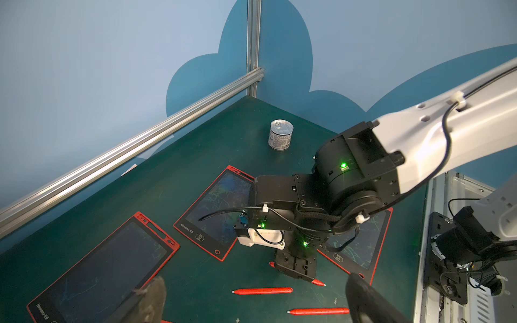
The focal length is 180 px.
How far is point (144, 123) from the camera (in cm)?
50.1
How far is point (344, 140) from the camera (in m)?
0.212
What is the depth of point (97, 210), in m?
0.425
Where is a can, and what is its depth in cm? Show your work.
Location: (280, 130)
Edges: (269, 133), (291, 136)
Apparent size = √((291 - 269)² + (136 - 133)²) = 22 px
Actual size ≈ 6.8 cm
Depth = focal length × actual size / apparent size = 180 × 6.8 / 22 = 55.6 cm
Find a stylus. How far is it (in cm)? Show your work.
Location: (277, 290)
Edges: (232, 292), (292, 290)
Apparent size = √((292 - 232)² + (292 - 290)²) = 60 px
Actual size ≈ 11.6 cm
Depth = focal length × actual size / apparent size = 180 × 11.6 / 60 = 34.8 cm
